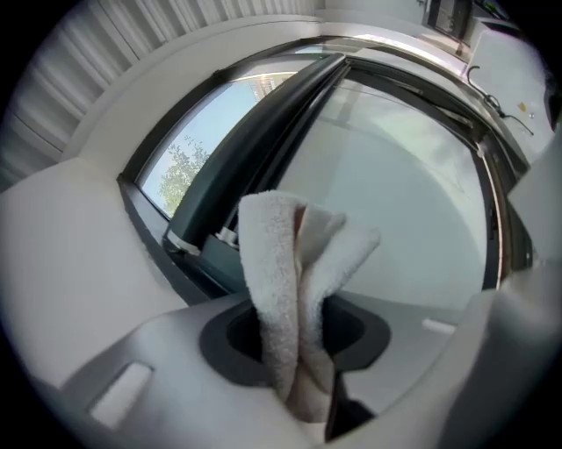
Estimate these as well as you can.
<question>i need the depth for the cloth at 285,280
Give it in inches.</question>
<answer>3.2</answer>
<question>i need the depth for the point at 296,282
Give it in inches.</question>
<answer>3.3</answer>
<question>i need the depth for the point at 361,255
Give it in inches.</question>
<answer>3.6</answer>
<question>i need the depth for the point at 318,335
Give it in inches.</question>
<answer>3.2</answer>
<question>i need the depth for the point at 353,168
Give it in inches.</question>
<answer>8.0</answer>
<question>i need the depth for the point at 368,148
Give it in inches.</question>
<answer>8.5</answer>
